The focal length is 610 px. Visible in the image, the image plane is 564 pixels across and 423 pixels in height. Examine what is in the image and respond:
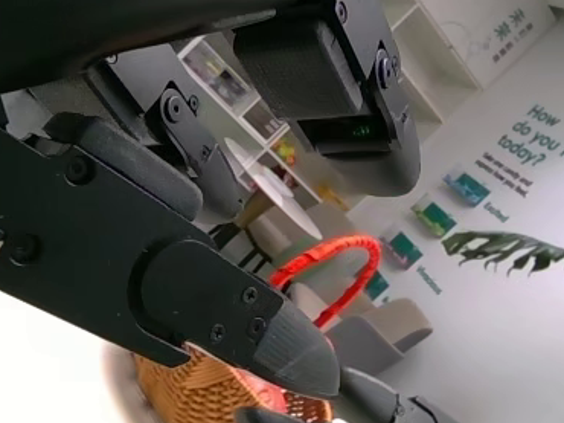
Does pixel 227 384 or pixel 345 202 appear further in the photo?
pixel 345 202

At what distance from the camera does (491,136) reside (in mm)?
3785

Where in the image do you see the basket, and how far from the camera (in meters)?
(205, 414), 0.458 meters

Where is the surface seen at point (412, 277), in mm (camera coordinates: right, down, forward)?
(768, 382, 3577)

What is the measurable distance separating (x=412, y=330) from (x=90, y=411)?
2610mm

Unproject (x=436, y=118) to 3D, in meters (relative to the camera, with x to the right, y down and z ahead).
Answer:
(1.100, -0.663, 4.228)

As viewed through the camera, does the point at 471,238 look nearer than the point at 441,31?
Yes

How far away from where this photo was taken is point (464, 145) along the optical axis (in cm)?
390.2

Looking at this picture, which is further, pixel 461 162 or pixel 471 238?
pixel 461 162

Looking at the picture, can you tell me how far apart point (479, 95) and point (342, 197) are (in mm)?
1186

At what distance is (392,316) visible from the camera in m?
3.06

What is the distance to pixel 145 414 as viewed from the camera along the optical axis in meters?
0.51

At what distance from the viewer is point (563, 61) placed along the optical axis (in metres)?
3.69

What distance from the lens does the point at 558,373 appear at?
264.7cm

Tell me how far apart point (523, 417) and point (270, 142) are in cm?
202.9

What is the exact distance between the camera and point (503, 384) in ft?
9.20

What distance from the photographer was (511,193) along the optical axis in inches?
134.42

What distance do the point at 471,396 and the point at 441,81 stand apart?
7.423ft
